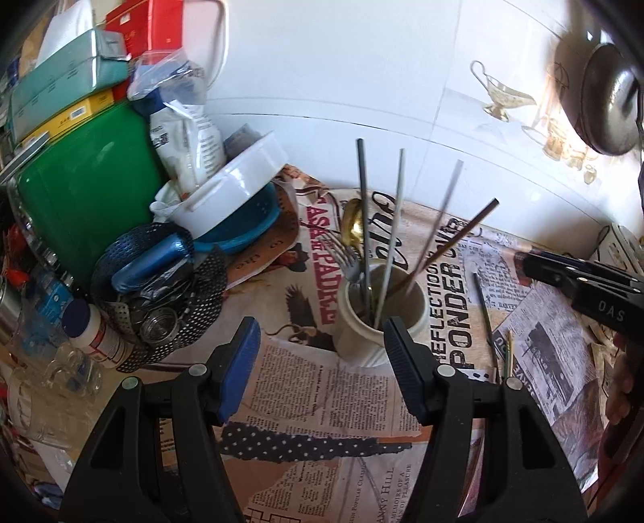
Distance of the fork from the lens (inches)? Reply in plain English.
Measured from the camera, the fork is 9.1 inches away.
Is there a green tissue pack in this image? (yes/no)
No
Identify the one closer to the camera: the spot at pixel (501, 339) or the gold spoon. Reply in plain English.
For the spot at pixel (501, 339) versus the gold spoon, closer to the camera is the gold spoon.
